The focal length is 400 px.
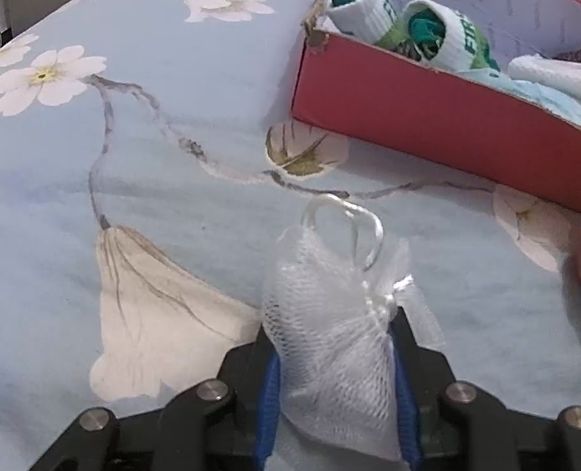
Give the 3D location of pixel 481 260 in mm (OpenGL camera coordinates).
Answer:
(75, -11, -143)

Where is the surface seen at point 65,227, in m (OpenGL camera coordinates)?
(-0.075, 0.002, -0.116)

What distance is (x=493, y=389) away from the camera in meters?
0.112

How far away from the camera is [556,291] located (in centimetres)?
14.1

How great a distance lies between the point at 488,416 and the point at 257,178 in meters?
0.110

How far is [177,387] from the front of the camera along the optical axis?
3.78 inches

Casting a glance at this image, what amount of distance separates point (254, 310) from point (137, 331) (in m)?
0.035

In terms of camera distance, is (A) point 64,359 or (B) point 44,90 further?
(B) point 44,90

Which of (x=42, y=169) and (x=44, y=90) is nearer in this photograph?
(x=42, y=169)

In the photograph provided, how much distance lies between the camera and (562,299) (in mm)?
139

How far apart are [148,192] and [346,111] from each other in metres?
0.088

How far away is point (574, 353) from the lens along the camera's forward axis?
0.124 m

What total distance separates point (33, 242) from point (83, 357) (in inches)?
1.76

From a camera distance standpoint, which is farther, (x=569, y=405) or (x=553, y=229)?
(x=553, y=229)

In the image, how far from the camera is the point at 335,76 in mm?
148

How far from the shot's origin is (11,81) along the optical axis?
6.22 inches

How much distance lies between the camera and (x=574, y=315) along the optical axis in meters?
0.135
